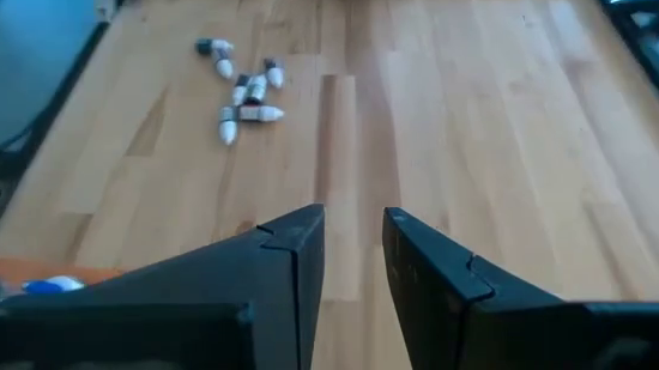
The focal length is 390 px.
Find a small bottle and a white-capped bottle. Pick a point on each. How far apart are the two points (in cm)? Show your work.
Small bottle: pixel (254, 113), depth ~ 43.8 cm
White-capped bottle: pixel (274, 72), depth ~ 47.8 cm
Gap across the image ~ 5.7 cm
Depth gap = 47.8 - 43.8 = 4.0 cm
Total distance = sqrt(gap across the image**2 + depth gap**2) = sqrt(5.7**2 + 4.0**2) = 7.0 cm
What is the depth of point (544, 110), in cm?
44.9
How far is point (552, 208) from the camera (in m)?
0.375
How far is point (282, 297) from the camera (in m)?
0.061
